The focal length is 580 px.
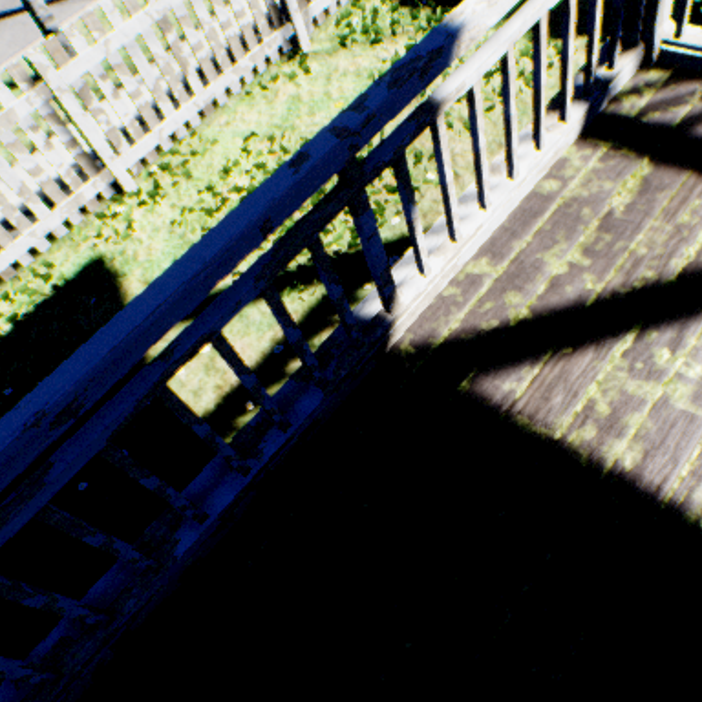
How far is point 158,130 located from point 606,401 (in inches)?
206

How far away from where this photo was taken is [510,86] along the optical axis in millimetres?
2828

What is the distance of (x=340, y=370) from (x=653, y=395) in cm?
140

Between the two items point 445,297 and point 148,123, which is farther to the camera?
point 148,123

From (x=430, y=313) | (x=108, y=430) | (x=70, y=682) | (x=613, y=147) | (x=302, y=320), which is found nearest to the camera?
(x=108, y=430)

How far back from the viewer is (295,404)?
8.94 ft

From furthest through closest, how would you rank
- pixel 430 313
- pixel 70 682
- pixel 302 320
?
pixel 302 320
pixel 430 313
pixel 70 682

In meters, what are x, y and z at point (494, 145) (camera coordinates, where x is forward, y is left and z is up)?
(5.21, -1.27, 1.74)

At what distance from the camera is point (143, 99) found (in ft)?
19.7

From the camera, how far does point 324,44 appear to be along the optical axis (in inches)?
273

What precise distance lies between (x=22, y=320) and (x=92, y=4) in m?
5.55

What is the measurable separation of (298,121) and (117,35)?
161cm

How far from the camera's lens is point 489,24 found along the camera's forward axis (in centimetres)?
250

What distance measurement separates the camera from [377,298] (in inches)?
120

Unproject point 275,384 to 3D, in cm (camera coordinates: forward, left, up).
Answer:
(429, 52, -27)

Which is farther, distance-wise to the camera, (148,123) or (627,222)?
(148,123)

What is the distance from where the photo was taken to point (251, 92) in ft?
21.8

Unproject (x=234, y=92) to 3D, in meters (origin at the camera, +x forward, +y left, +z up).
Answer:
(6.62, 1.14, 2.61)

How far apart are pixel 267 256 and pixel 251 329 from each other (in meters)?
2.51

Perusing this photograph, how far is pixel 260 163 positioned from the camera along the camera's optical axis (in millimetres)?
5820

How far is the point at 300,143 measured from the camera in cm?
590

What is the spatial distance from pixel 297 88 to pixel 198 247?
201 inches

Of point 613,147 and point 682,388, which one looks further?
point 613,147
